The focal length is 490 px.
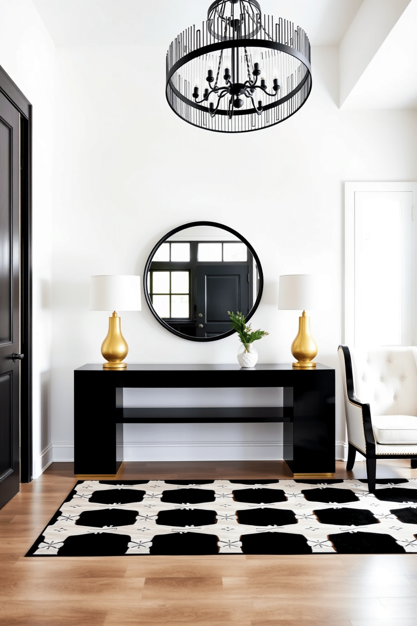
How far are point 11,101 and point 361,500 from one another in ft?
10.9

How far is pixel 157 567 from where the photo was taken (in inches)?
87.6

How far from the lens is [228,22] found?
7.06 feet

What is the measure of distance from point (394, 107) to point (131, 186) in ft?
7.36

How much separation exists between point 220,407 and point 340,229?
175 centimetres

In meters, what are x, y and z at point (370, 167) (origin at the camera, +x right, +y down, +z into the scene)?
(1.34, -1.20, 4.04)

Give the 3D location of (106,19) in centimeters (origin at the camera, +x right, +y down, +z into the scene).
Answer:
(-76, -216, 362)

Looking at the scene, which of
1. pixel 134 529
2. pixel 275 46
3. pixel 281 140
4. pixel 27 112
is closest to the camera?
pixel 275 46

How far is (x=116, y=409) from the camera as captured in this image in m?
3.52

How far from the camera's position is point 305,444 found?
3510 mm

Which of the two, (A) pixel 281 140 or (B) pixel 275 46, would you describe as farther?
(A) pixel 281 140

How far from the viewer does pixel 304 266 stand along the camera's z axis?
13.2 ft

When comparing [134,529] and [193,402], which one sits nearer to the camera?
[134,529]

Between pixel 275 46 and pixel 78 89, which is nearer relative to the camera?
pixel 275 46

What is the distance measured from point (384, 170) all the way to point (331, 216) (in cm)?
58

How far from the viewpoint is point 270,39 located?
207cm

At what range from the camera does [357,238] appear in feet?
13.2

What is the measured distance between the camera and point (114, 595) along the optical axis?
200 cm

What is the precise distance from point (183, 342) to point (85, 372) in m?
0.85

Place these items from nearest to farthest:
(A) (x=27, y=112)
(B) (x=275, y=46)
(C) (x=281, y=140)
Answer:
(B) (x=275, y=46)
(A) (x=27, y=112)
(C) (x=281, y=140)

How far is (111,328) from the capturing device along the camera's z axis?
144 inches

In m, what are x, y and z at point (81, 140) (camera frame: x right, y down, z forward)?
(-1.03, -1.40, 3.98)

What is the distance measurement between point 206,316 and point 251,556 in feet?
6.54
